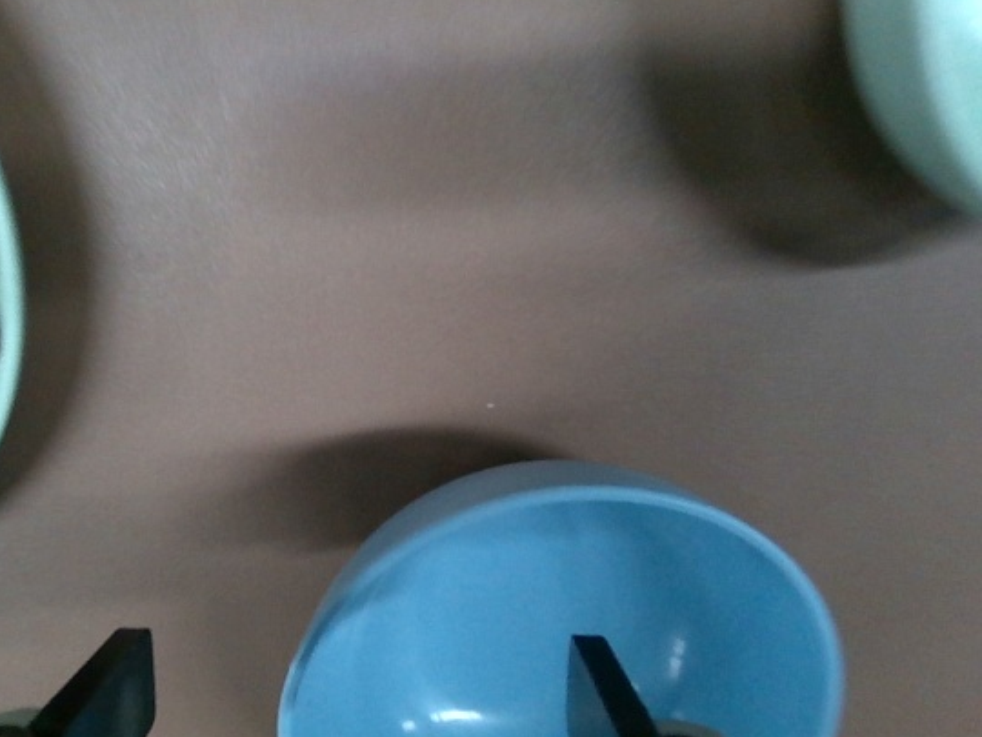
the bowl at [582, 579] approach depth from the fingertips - 5 centimetres
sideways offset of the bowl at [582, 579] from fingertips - right: 6 centimetres
